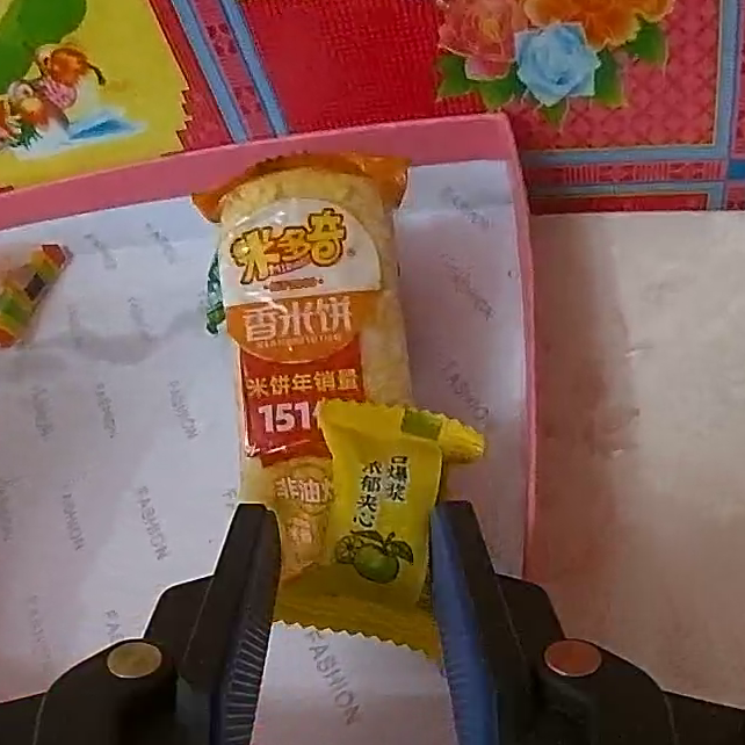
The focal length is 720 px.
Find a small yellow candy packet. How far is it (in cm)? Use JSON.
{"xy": [366, 585], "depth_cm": 12.0}
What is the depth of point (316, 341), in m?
0.14
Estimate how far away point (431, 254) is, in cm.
20.6
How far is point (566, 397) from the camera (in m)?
0.17
